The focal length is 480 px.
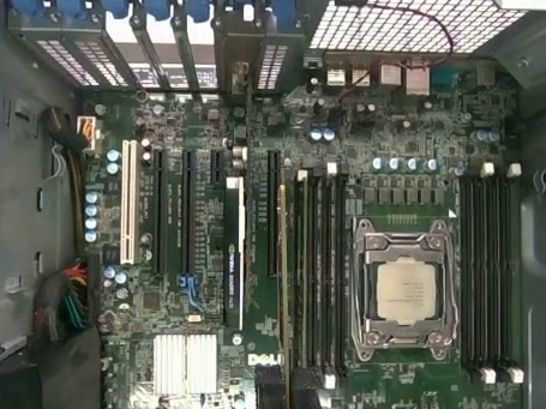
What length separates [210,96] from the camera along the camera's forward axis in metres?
0.35

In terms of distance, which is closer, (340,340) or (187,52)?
(187,52)

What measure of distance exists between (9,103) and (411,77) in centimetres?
25.0

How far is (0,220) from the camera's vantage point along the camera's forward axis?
229 mm

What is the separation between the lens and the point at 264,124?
349 millimetres

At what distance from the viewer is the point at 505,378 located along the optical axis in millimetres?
338

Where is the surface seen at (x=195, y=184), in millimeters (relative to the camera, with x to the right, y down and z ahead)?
(-56, -15, 337)

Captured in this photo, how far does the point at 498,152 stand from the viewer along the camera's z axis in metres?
0.36

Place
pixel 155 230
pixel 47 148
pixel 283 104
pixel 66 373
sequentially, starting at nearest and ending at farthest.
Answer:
1. pixel 66 373
2. pixel 47 148
3. pixel 155 230
4. pixel 283 104

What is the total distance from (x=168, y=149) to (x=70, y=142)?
7.5 cm

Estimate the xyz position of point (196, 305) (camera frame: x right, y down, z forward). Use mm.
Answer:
(-55, 71, 335)

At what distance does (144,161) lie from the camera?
0.34 meters

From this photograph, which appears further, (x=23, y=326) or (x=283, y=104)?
(x=283, y=104)

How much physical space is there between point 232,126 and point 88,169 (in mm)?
108

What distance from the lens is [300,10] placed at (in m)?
0.24

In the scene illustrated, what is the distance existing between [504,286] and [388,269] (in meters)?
0.09

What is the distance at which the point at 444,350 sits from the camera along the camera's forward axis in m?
0.35

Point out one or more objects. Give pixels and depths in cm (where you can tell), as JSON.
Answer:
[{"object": "ram", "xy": [285, 274]}, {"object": "silver CPU socket", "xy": [405, 290], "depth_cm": 34.4}]
